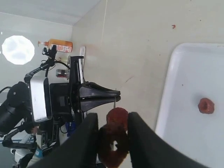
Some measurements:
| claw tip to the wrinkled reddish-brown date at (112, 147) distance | 16 mm. |
